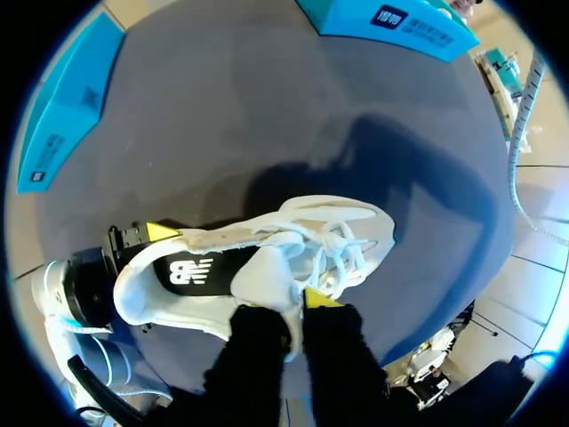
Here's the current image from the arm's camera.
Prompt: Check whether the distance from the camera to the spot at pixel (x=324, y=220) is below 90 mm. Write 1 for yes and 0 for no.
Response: 0

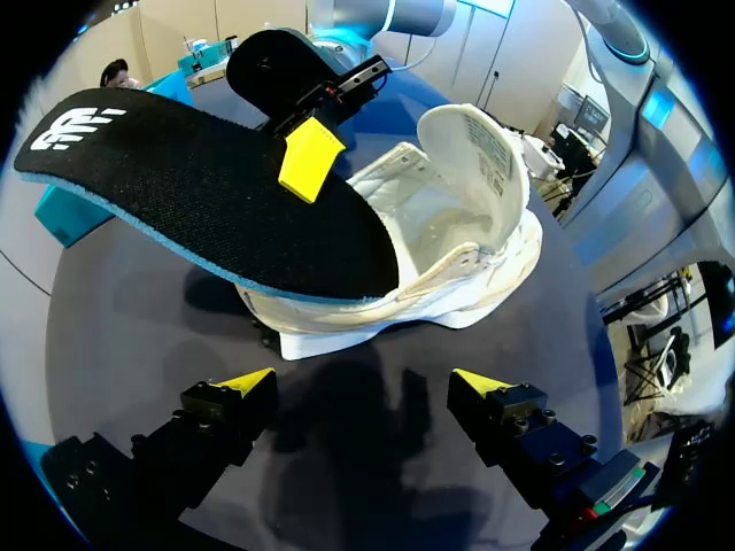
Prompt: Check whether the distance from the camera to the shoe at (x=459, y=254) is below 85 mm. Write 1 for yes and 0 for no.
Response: 0

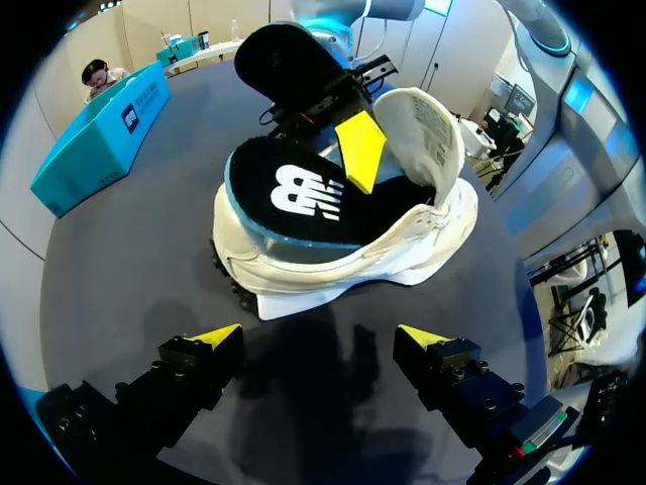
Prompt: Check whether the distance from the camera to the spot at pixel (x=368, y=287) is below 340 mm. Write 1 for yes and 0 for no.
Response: 1

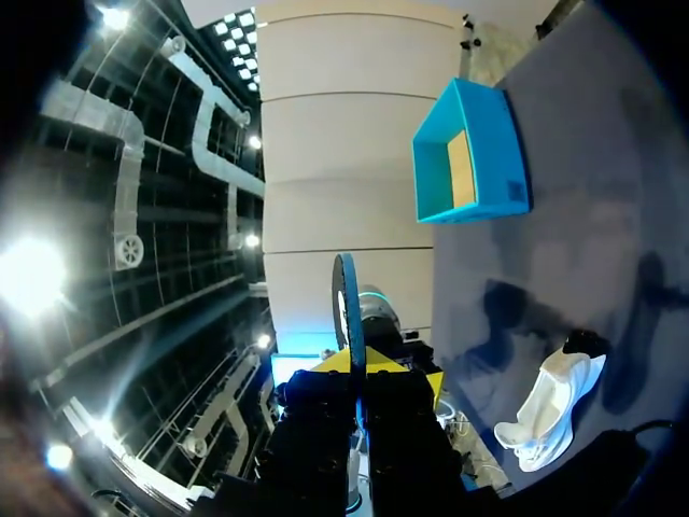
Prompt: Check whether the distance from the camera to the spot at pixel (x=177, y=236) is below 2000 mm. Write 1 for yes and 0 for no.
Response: 0

